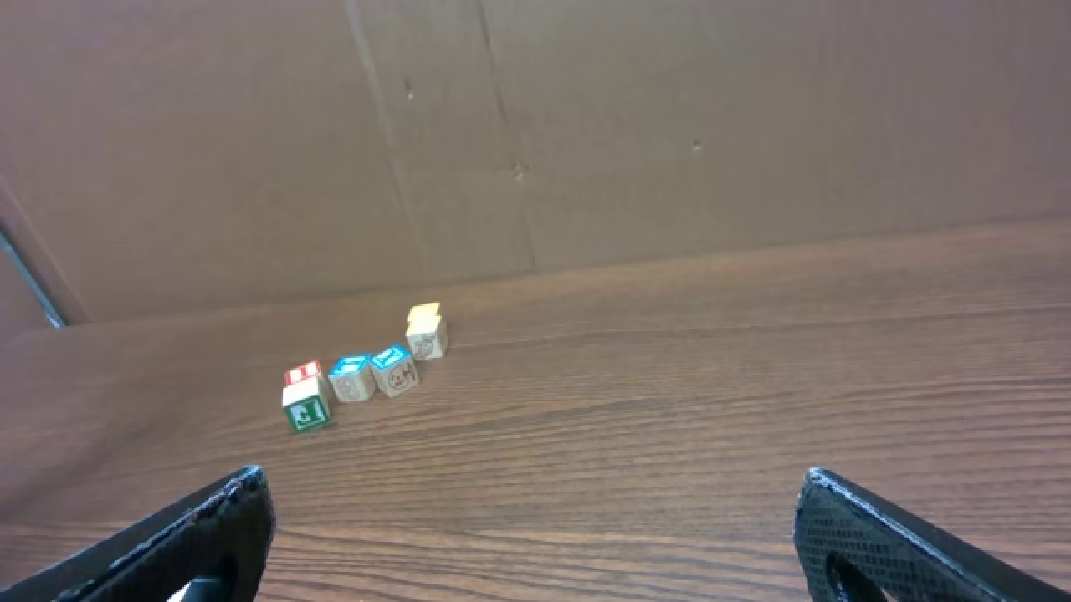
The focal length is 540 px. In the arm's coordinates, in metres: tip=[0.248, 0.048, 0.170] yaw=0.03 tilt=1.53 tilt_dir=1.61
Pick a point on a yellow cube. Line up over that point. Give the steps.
Yellow cube: pixel (425, 318)
Going straight down, the gripper lands: below the image
Error right in the image ≈ -0.140 m
Error up in the image ≈ 0.394 m
Image right, in the arm's axes = (cos(yaw), sin(yaw)) = (cos(0.03), sin(0.03)) = (1.000, 0.030)
Image up, in the arm's axes = (-sin(yaw), cos(yaw)) = (-0.030, 1.000)
Move = error right · image right + error up · image up = -0.140 · (1.000, 0.030) + 0.394 · (-0.030, 1.000) = (-0.152, 0.390) m
Goal = tip + move = (0.248, 0.048) + (-0.152, 0.390) = (0.096, 0.438) m
Distance to move = √((-0.152)² + 0.390²) = 0.419 m
Lined up to begin with (within 0.02 m)? 0.419 ≥ 0.02, so no
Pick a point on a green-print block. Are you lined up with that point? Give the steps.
Green-print block: pixel (305, 410)
Going straight down, the gripper lands: below the image
Error right in the image ≈ -0.229 m
Error up in the image ≈ 0.289 m
Image right, in the arm's axes = (cos(yaw), sin(yaw)) = (cos(0.03), sin(0.03)) = (1.000, 0.030)
Image up, in the arm's axes = (-sin(yaw), cos(yaw)) = (-0.030, 1.000)
Move = error right · image right + error up · image up = -0.229 · (1.000, 0.030) + 0.289 · (-0.030, 1.000) = (-0.238, 0.282) m
Goal = tip + move = (0.248, 0.048) + (-0.238, 0.282) = (0.010, 0.330) m
Distance to move = √((-0.238)² + 0.282²) = 0.369 m
Lined up (within 0.02 m)? 0.369 ≥ 0.02, so no
